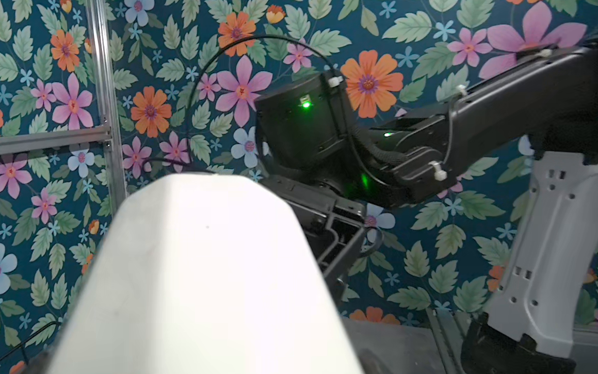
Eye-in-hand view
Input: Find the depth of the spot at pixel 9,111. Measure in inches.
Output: 21.3
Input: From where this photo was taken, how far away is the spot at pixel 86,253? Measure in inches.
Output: 29.5
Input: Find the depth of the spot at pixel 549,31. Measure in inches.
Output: 26.9
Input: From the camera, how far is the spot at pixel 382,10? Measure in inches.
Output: 27.7
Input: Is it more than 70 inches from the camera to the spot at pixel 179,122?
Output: No
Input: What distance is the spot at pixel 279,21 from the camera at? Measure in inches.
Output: 28.7
